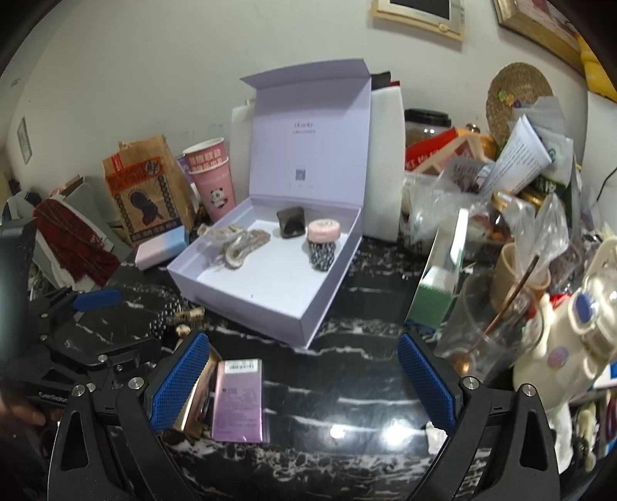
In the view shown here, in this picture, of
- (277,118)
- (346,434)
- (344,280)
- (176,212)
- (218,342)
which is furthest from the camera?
(176,212)

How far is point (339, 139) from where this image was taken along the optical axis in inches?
13.32

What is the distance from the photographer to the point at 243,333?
0.281 meters

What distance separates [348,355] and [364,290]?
0.100 metres

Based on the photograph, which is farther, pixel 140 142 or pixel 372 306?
pixel 140 142

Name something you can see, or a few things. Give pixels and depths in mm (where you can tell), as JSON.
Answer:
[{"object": "gold case", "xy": [193, 401]}, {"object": "purple card box", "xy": [239, 397], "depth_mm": 203}]

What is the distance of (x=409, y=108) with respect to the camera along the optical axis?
0.462 m

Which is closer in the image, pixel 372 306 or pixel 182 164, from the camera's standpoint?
pixel 372 306

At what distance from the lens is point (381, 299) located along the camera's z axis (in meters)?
0.297

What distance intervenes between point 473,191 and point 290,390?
1.417ft

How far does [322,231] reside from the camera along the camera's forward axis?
13.35 inches

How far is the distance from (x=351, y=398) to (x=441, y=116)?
1.762ft

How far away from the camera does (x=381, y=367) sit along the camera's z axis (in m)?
0.227

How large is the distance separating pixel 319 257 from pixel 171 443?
0.310 metres

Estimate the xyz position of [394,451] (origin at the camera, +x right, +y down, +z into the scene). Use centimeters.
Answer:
(8.3, 17.3, 15.6)

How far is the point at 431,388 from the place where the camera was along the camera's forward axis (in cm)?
7.3

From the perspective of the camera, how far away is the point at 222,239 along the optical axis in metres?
0.337

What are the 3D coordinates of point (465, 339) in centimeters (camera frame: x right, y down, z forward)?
(12.3, 5.8, 14.4)
